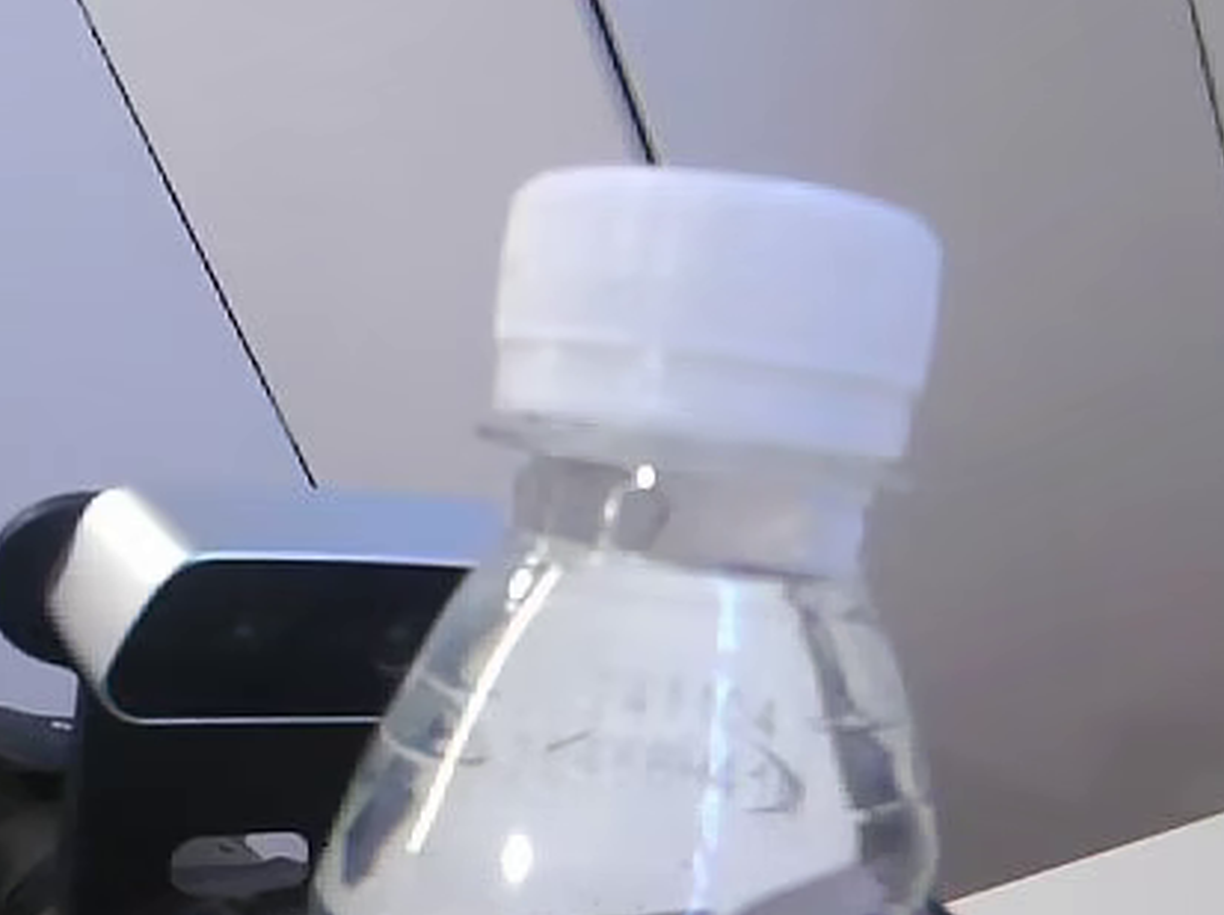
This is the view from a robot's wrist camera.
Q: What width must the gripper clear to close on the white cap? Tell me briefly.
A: To fit around the white cap, the fingers should spread 0.7 inches.
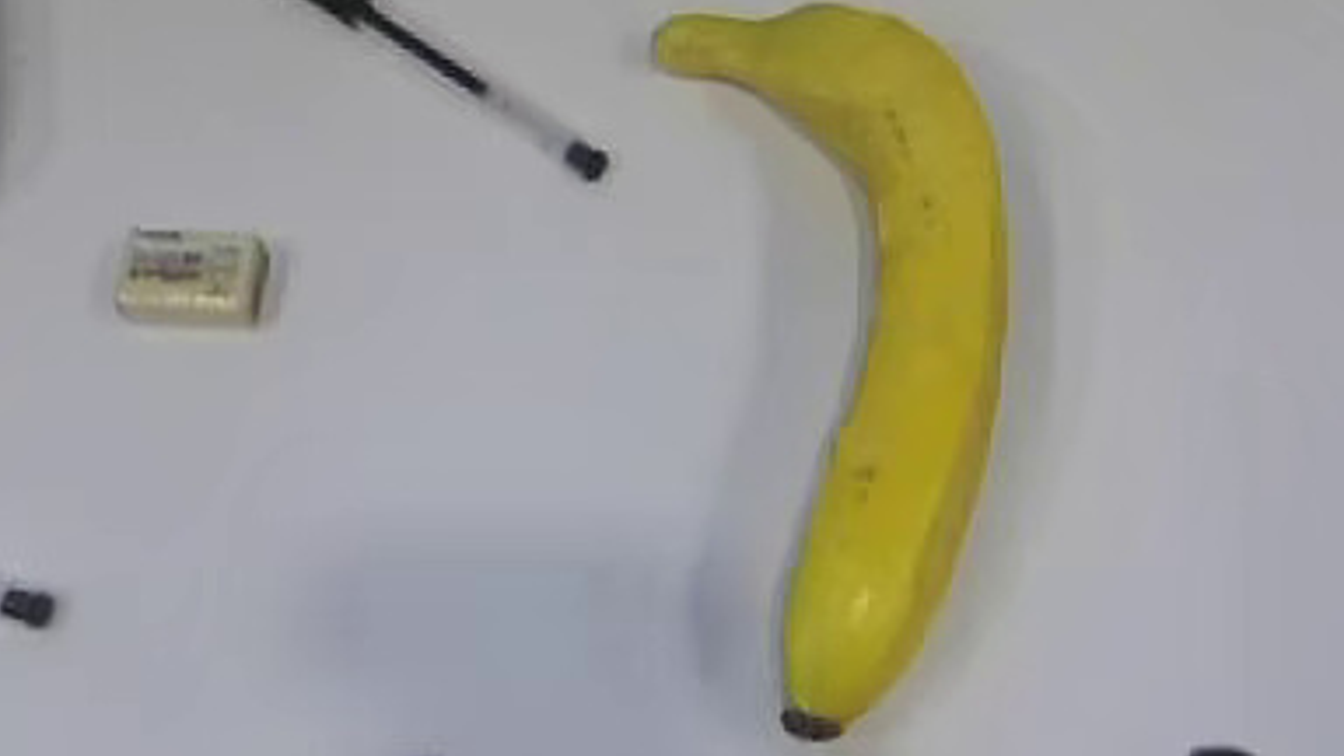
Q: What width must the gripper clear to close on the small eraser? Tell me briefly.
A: To fit around the small eraser, the fingers should spread 0.9 inches.
